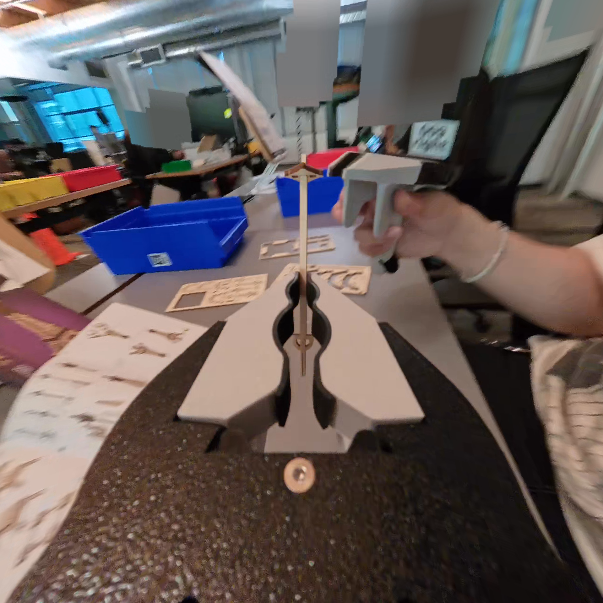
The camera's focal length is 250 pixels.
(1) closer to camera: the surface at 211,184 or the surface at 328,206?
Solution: The surface at 328,206
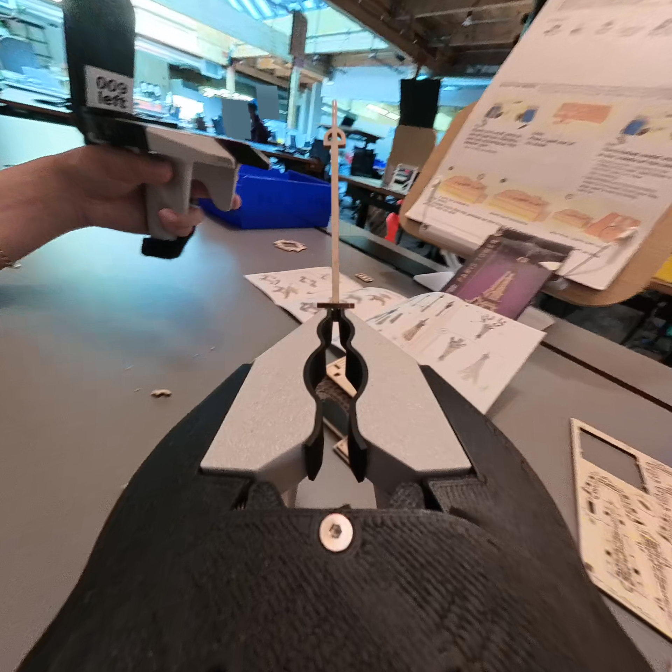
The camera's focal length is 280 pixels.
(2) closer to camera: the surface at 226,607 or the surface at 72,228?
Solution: The surface at 226,607
